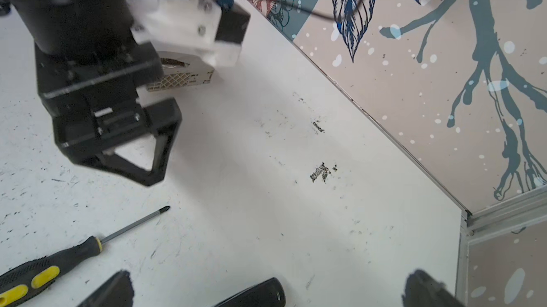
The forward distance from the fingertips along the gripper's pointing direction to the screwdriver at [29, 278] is 8.4 cm.
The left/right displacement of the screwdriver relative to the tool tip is 19.3 cm to the left.
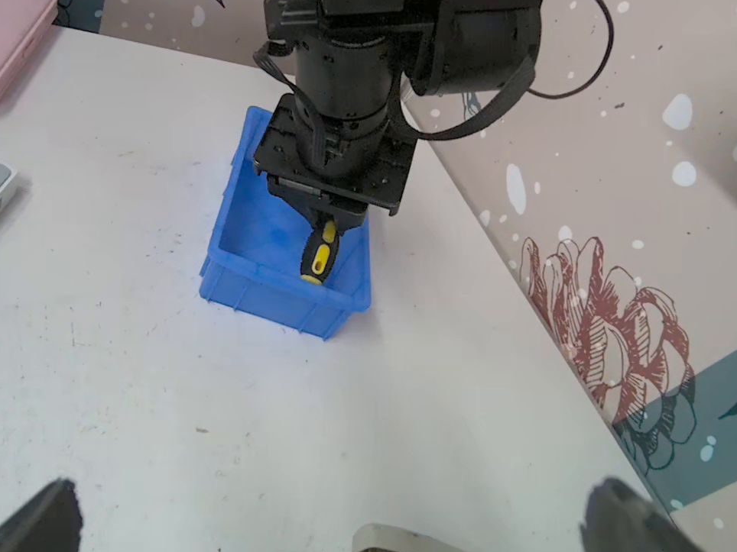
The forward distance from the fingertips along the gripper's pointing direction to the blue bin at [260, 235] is 35.7 cm.
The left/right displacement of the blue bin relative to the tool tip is 7.2 cm to the left.
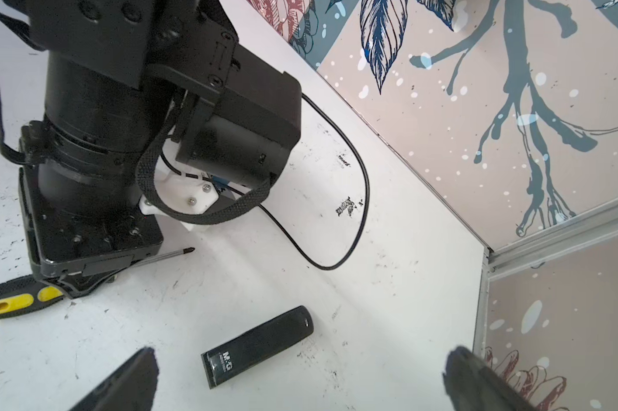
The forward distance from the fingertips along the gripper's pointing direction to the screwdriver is 10.1 cm.
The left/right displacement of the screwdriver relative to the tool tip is 21.2 cm to the left.
